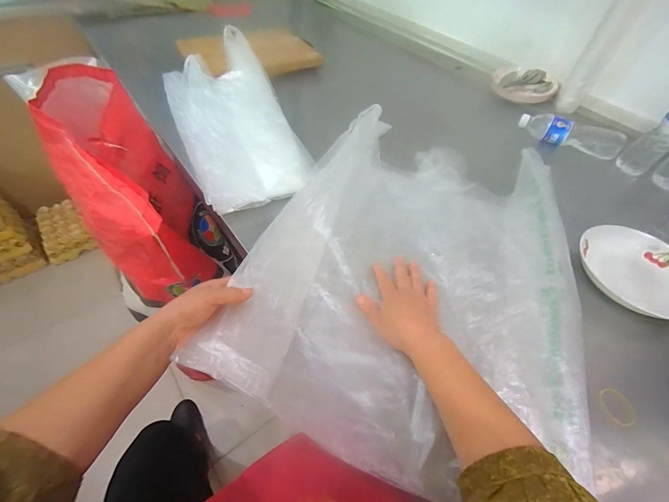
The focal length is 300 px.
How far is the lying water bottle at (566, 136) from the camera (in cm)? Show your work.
Opposite edges: (518, 120), (623, 148)
Physical size ≈ 26.4 cm
Size in the image = √((623 − 518)² + (148 − 120)²) = 109 px
Distance = focal length × physical size / size in the image = 300 × 26.4 / 109 = 72.7 cm
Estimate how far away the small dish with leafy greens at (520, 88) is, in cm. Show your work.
Opposite edges: (490, 84), (558, 87)
Physical size ≈ 19.4 cm
Size in the image = √((558 − 490)² + (87 − 84)²) = 68 px
Distance = focal length × physical size / size in the image = 300 × 19.4 / 68 = 85.6 cm
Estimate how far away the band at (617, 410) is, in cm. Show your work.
Opposite edges: (602, 389), (631, 426)
Physical size ≈ 6.0 cm
Size in the image = √((631 − 602)² + (426 − 389)²) = 47 px
Distance = focal length × physical size / size in the image = 300 × 6.0 / 47 = 38.3 cm
